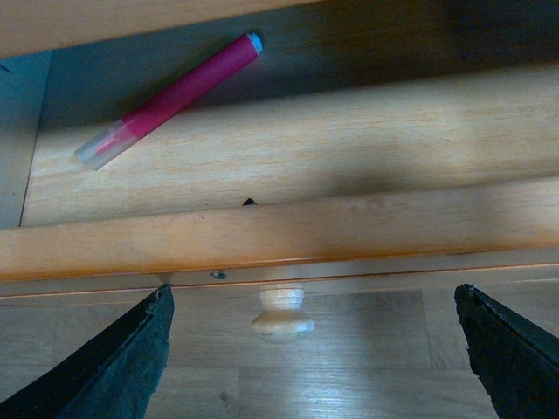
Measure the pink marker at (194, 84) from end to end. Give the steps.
True size: about 13.4 cm
Endpoints: (82, 162), (261, 38)
Apparent size = sqrt((261 - 82)^2 + (162 - 38)^2) = 218 px
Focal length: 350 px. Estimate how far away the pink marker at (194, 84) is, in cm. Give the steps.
Distance = focal length * true size / apparent size = 350 * 13.4 / 218 = 21.5 cm
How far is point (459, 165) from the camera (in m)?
0.17
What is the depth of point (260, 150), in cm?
19.6
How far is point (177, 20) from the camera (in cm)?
8.5
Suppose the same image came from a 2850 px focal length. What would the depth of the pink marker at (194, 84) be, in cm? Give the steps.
Distance = focal length * true size / apparent size = 2850 * 13.4 / 218 = 175.2 cm
